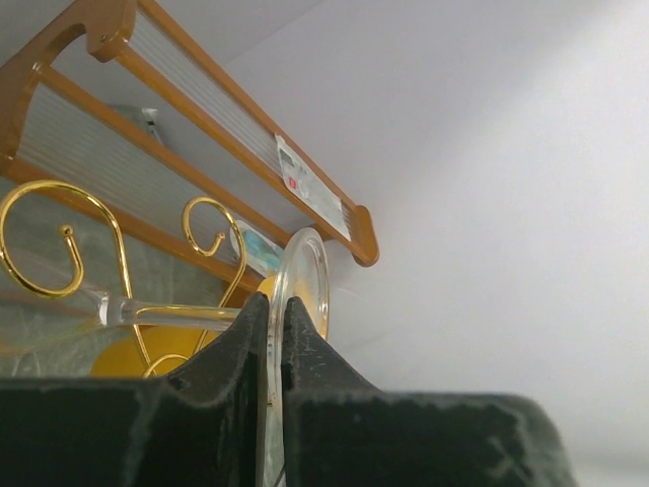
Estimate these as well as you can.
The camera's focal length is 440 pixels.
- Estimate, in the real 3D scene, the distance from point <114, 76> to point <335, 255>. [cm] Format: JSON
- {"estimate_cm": 45.2}
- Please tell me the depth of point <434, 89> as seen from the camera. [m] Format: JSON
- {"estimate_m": 0.681}
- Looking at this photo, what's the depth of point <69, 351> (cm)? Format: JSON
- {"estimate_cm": 49.8}
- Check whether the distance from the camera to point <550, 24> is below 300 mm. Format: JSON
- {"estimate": false}
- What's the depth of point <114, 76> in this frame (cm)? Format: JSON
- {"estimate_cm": 58.0}
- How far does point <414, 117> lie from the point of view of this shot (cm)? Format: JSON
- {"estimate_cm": 69.9}
